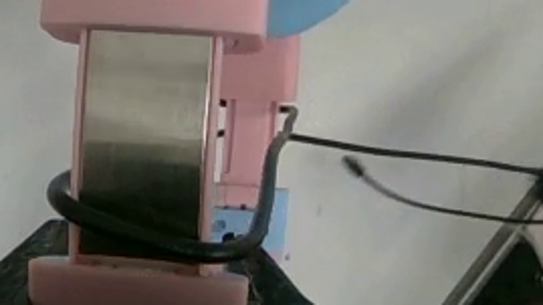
(1) need width of the metal slider seen at (x=142, y=172)
[mm] Roughly is fine. Answer in a sentence.
Solution: I'd estimate 16 mm.
(2) What is the maximum extent of the metal slider seen at (x=142, y=172) (mm)? Roughly is fine. Tell me briefly.
Solution: Probably 23 mm.
